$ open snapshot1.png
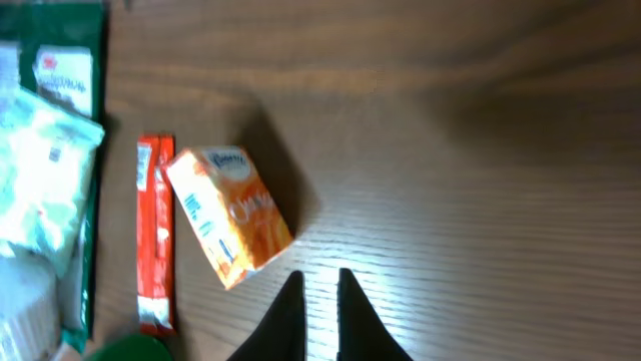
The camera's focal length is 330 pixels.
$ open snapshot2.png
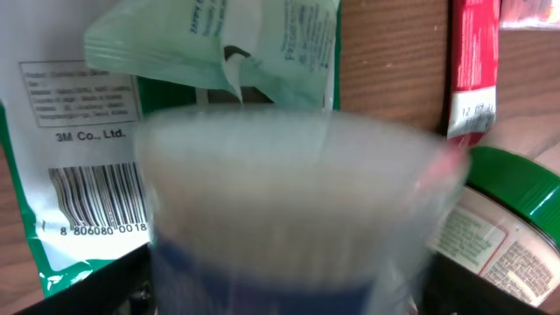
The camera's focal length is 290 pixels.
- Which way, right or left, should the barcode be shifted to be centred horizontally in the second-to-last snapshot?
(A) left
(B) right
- B
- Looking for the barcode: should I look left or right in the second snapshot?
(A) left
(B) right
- A
